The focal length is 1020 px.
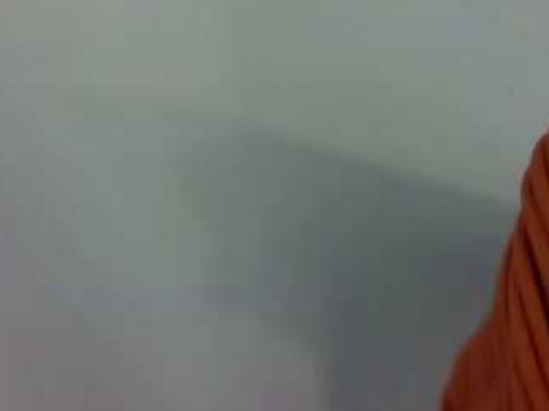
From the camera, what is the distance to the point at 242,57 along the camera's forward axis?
1.260ft

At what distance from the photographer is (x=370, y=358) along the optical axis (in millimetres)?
343

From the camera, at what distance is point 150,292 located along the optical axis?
0.334 m

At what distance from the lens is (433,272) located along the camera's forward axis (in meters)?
0.363

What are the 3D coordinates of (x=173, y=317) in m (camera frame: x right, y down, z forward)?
(-0.033, 0.036, 0.332)

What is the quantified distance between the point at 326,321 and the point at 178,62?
110 millimetres

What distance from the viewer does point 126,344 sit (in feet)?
1.065

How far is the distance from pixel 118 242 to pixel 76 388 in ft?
0.166

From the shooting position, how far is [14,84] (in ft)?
1.161

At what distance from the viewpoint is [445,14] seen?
0.417 m

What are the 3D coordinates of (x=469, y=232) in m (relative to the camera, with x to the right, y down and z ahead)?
(0.070, 0.010, 0.373)

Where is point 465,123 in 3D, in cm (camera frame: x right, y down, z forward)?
(7.4, -3.2, 39.5)

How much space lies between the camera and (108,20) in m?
0.376

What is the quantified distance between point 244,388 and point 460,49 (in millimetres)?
169

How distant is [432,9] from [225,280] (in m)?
0.152

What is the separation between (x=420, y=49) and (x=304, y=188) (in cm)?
8.4

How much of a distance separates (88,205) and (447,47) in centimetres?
16.1

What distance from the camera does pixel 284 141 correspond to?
1.221 feet
